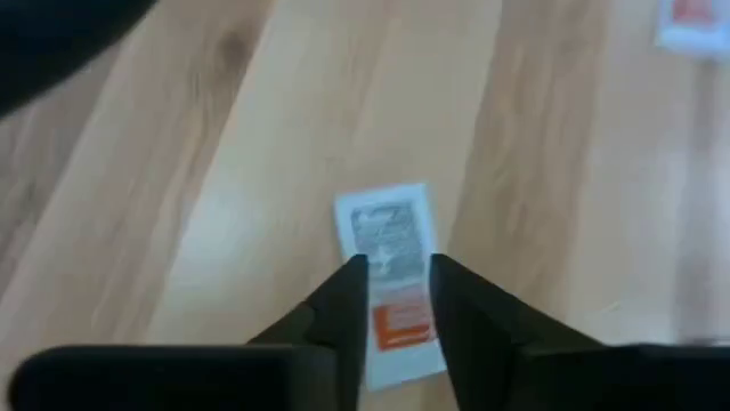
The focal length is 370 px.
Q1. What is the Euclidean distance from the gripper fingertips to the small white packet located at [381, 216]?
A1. About 1.1 in.

